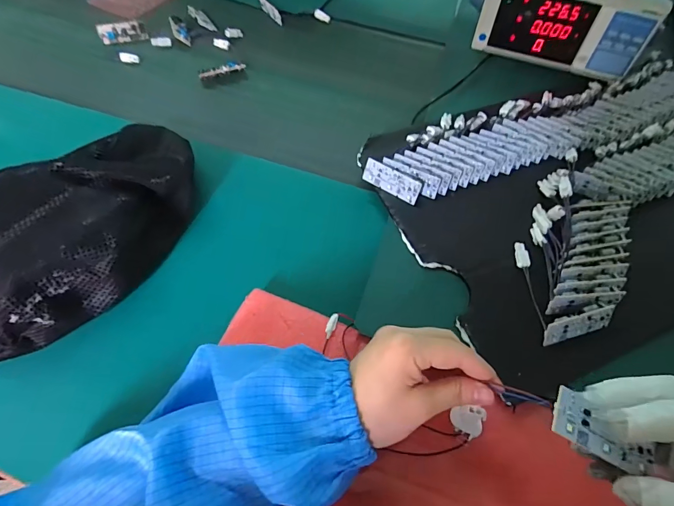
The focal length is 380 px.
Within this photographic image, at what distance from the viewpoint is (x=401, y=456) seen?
28.0 cm

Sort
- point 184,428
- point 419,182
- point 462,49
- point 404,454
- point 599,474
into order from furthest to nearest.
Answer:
point 462,49, point 419,182, point 404,454, point 184,428, point 599,474

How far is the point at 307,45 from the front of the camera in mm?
623

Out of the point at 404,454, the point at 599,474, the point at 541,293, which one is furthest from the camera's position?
the point at 541,293

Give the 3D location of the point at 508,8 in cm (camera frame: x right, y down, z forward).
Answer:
(22.7, -32.1, 48.6)

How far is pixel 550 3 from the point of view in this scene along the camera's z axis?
1.529 feet

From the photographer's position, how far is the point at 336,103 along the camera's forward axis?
0.573m

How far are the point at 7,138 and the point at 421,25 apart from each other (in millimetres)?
628

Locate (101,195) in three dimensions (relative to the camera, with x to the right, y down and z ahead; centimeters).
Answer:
(-21.7, -5.3, 37.4)

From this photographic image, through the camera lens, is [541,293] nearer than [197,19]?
Yes

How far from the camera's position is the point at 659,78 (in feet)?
1.615

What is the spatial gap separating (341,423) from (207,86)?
0.508 m

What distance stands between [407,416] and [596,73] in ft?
1.758

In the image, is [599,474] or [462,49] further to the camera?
[462,49]

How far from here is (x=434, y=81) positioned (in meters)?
0.582

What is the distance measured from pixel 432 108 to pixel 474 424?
1.339 ft

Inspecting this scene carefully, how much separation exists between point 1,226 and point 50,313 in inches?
3.40

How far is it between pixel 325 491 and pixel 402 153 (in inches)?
12.61

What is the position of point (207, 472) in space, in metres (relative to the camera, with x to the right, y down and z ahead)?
(-0.077, 0.131, 0.235)

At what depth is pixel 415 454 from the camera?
0.912 feet

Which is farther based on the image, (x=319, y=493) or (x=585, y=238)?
(x=585, y=238)

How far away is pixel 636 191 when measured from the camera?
378 mm

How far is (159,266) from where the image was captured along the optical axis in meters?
0.389
